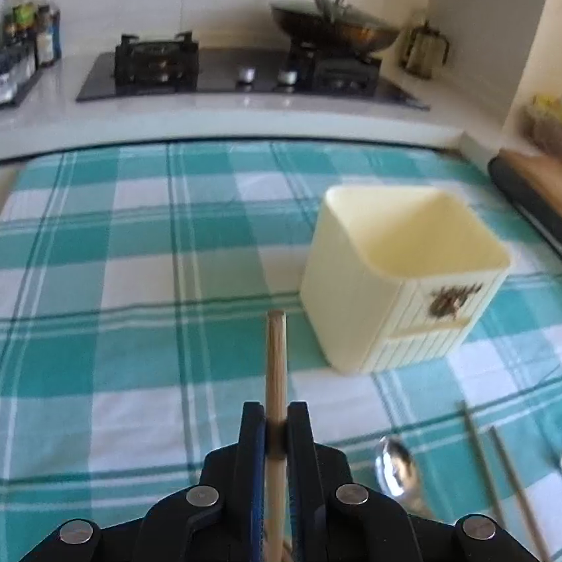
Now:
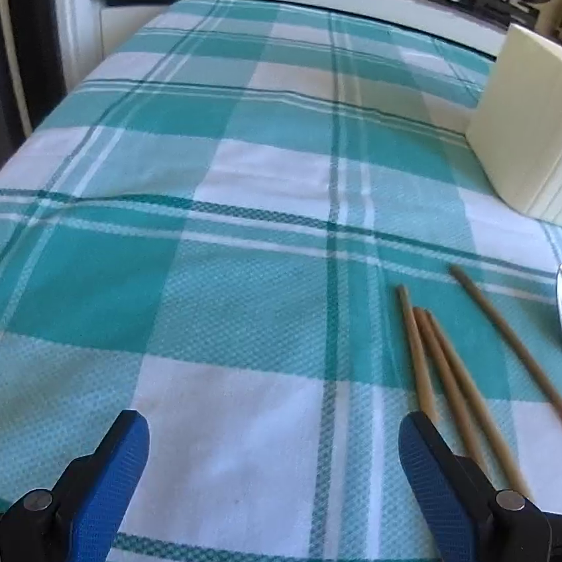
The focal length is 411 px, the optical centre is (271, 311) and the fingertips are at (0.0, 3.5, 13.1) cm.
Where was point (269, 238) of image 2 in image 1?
[150, 491]
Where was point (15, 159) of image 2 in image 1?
out of view
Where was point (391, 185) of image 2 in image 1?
[233, 401]
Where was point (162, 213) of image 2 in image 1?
[72, 487]
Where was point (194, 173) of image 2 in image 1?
[82, 438]
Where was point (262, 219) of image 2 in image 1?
[141, 476]
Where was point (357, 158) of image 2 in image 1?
[202, 379]
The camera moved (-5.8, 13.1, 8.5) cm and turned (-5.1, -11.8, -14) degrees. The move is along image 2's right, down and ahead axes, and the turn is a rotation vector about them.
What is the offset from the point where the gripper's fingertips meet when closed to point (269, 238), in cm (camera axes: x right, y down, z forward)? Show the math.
Same point in image 1: (150, 491)
Lens distortion: too large to triangulate
Depth ≈ 21.9 cm
Right of the camera = (x − centre x) × depth / focal length = (269 − 271) × 21.9 / 411 = -0.1 cm
Down from the camera = (y − centre y) × depth / focal length = (238 − 311) × 21.9 / 411 = -3.9 cm
From the fingertips = (right, down, depth) − fingertips = (-0.1, -3.9, 21.9) − (0.0, 3.5, 13.1) = (-0.1, -7.4, 8.8) cm
Would closing now pinch that exact spot? no
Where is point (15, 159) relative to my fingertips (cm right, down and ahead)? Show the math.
Same point in image 1: out of view, so can't triangulate
Depth ≈ 24.1 cm
Right of the camera ≈ -18.6 cm
Down from the camera ≈ -11.0 cm
From the fingertips = (right, down, depth) − fingertips = (-18.6, -11.0, 24.1) − (0.0, 3.5, 13.1) = (-18.6, -14.5, 11.0) cm
Would closing now pinch that exact spot? no
